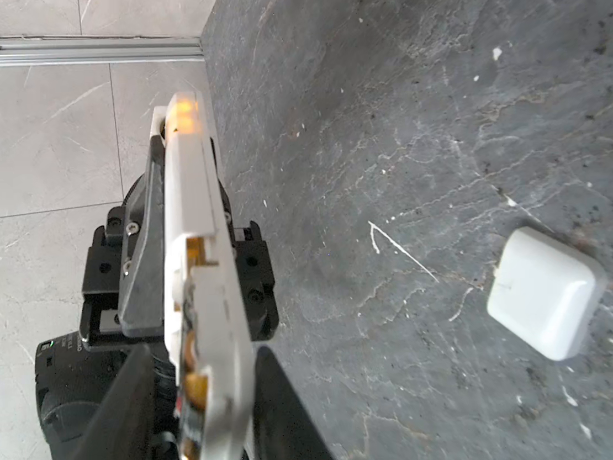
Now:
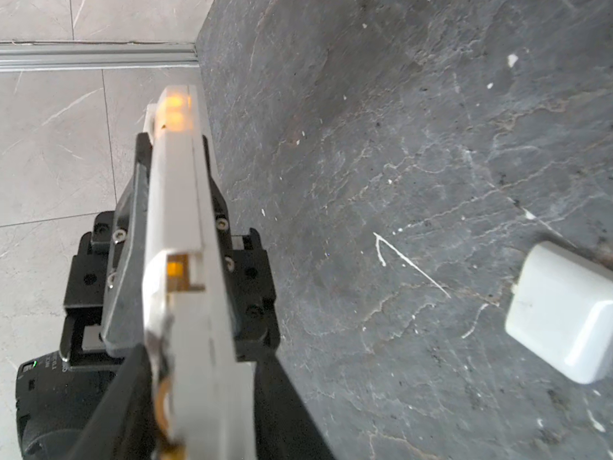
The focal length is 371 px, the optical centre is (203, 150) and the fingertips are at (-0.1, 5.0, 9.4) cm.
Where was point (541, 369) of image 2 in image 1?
[521, 349]
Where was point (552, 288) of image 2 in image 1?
[530, 271]
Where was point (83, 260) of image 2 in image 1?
[97, 251]
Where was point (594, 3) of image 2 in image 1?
out of view
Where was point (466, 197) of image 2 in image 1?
[453, 186]
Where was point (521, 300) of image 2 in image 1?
[501, 282]
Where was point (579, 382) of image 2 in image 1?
[554, 359]
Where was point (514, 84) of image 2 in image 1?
[498, 76]
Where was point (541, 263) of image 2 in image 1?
[520, 248]
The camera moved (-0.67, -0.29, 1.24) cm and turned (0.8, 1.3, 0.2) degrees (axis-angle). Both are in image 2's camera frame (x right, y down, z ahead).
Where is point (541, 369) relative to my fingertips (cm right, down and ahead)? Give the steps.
Match in image 1: (521, 349)
Lens distortion: small
Corrected for the turn = (521, 349) rotated by (-0.8, -1.3, -0.2) degrees = (510, 351)
Parallax in x = 510 - 541 = -31 px
Pixels from centre = 510 - 203 = 307 px
Depth = (focal length · move right - pixels from centre · move ahead) / parallax = (371 · (-0.67) - 307 · 1.24) / (-31) = (-248.57 - 380.68) / (-31) = -629.25 / (-31) = 20.3 cm
Right of the camera ≈ 18.6 cm
Down from the camera ≈ 11.2 cm
From the fingertips = (right, down, depth) - fingertips = (18.6, 11.2, 20.3) - (-0.1, 5.0, 9.4) = (18.7, 6.2, 10.9) cm
Would the fingertips close on that exact spot? no
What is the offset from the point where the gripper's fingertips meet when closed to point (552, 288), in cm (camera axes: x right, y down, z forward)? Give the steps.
Match in image 1: (530, 271)
Lens distortion: small
Corrected for the turn = (530, 271) rotated by (-0.8, -1.3, -0.2) degrees = (517, 273)
Parallax in x = 517 - 552 = -35 px
Pixels from centre = 517 - 203 = 314 px
Depth = (focal length · move right - pixels from centre · move ahead) / parallax = (371 · (-0.67) - 314 · 1.24) / (-35) = (-248.57 - 389.36) / (-35) = -637.93 / (-35) = 18.2 cm
Right of the camera ≈ 17.2 cm
Down from the camera ≈ 6.3 cm
From the fingertips = (right, down, depth) - fingertips = (17.2, 6.3, 18.2) - (-0.1, 5.0, 9.4) = (17.3, 1.3, 8.8) cm
Would the fingertips close on that exact spot? no
